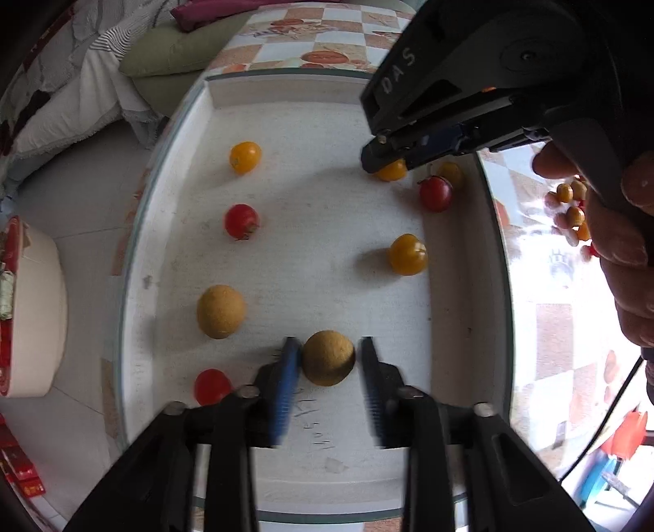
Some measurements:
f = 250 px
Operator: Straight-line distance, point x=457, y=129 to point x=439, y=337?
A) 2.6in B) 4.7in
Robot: B
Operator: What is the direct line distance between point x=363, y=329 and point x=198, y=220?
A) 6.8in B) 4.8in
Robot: B
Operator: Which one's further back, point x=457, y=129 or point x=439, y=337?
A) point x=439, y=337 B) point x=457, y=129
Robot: A
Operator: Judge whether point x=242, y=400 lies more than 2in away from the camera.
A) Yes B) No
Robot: A
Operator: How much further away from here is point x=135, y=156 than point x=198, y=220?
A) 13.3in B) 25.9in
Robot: B
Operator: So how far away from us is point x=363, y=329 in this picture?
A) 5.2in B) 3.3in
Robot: A
